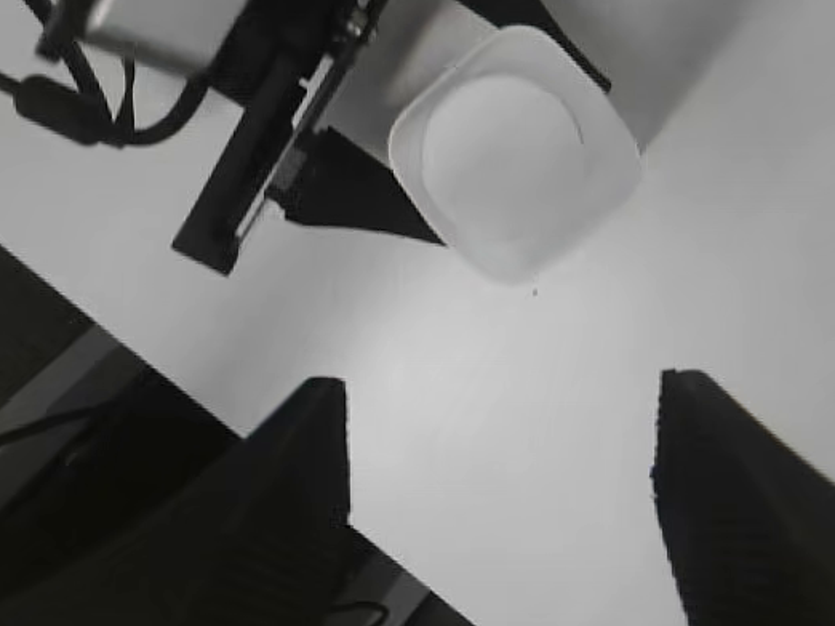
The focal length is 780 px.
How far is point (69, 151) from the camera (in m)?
0.32
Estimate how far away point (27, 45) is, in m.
0.31
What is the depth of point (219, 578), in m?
0.07
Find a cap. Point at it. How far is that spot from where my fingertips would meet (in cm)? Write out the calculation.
Where the fingertips would meet: at (503, 433), depth: about 12.1 cm
Cap: at (511, 138), depth: about 17.6 cm
Ahead = object depth - fingertip depth = 17.6 - 12.1 = 5.5 cm
Right of the fingertips: about 0.1 cm
Down from the fingertips: about -5.5 cm
Straight-line distance = sqrt(ahead^2 + right^2 + down^2) = sqrt(5.5^2 + 0.1^2 + (-5.5)^2) = 7.8 cm
